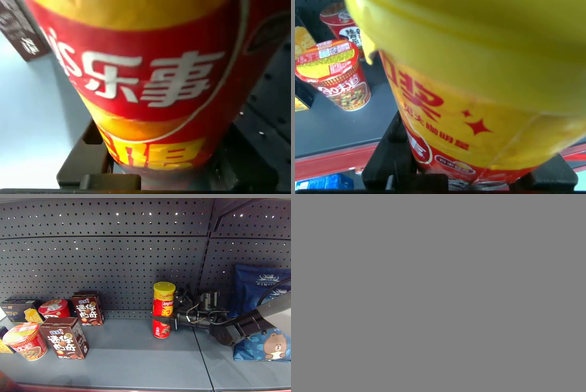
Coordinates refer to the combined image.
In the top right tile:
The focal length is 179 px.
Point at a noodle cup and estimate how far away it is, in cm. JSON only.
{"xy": [331, 74], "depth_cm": 24.9}
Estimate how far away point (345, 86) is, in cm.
27.6
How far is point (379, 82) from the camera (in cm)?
37.7
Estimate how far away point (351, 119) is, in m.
0.325
